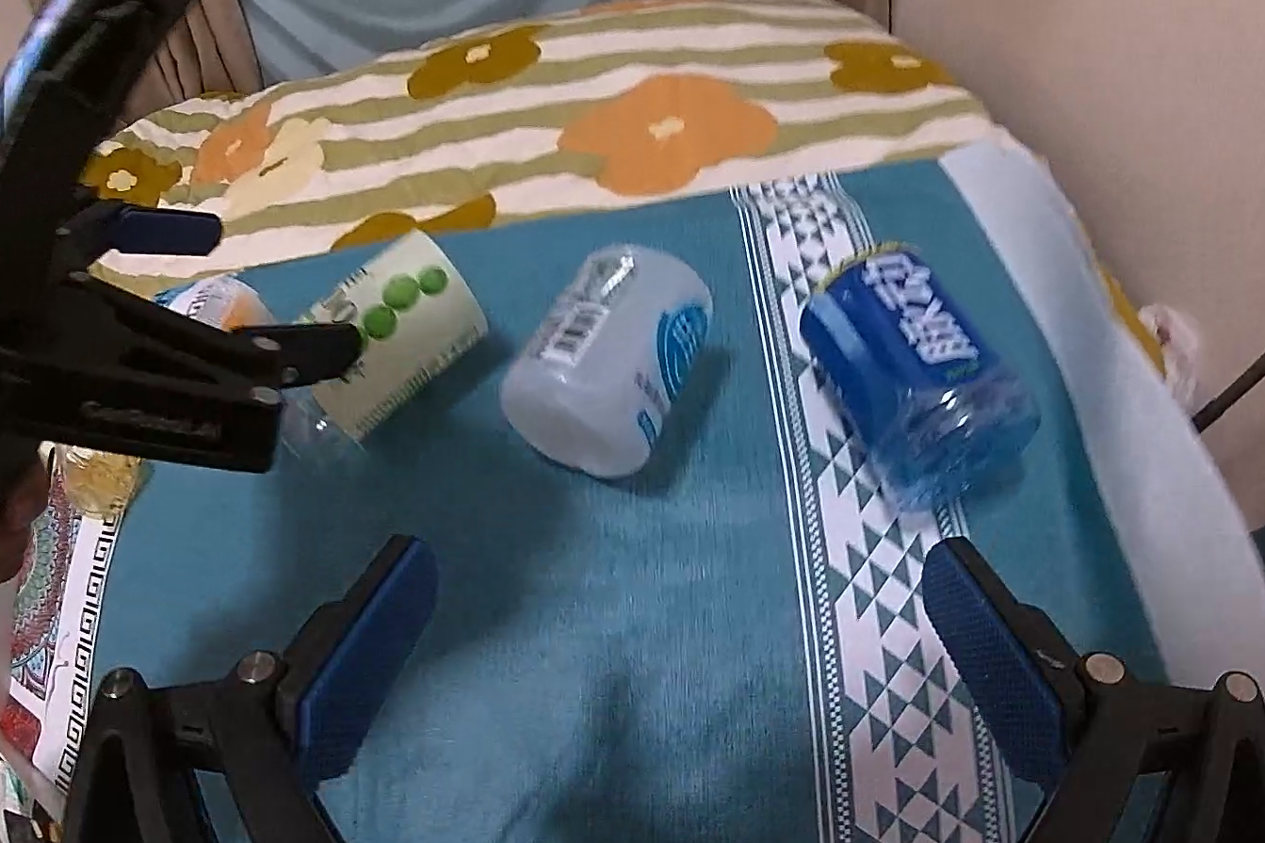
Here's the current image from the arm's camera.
Operator: For the blue cup @ <919, 368> to end up at the white cup @ <608, 359>, does it shift right or left?
Robot: left
Operator: If the robot picked up the teal cloth @ <580, 679>, which way would it have to carry it in the image to reach the green-labelled cup @ <411, 321>, down or up?
Robot: up
Operator: Given that the teal cloth @ <580, 679> won't move, must the blue cup @ <919, 368> go left or right to reach it?
Robot: left
Operator: Does the white cup @ <608, 359> have a width below 2 cm? (yes/no)
Robot: no
Operator: I need the green-labelled cup @ <411, 321> at the blue cup @ <919, 368>. Do I move it left or right in the picture?
Robot: right
Operator: Which is it in the photo: is the blue cup @ <919, 368> up or down from the teal cloth @ <580, 679>?
Robot: up
